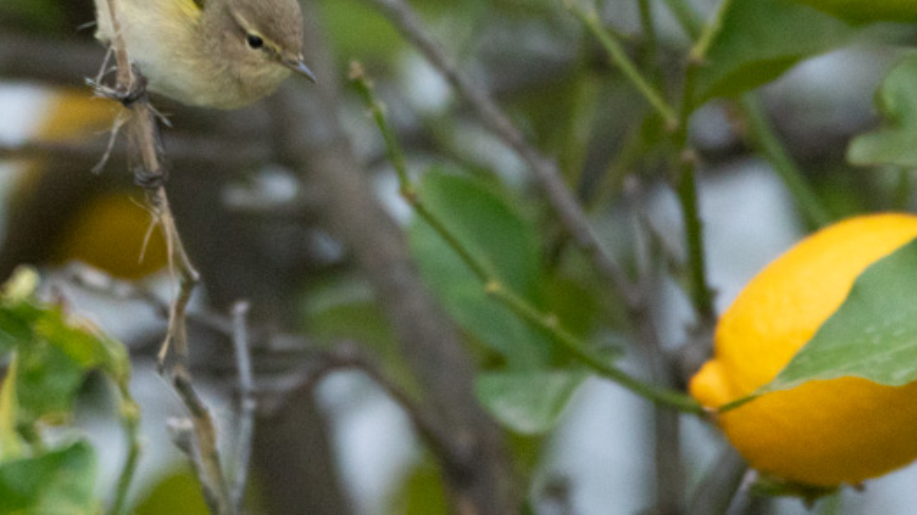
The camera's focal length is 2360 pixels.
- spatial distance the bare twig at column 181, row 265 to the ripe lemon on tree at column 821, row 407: 157mm
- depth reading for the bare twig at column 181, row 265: 523mm
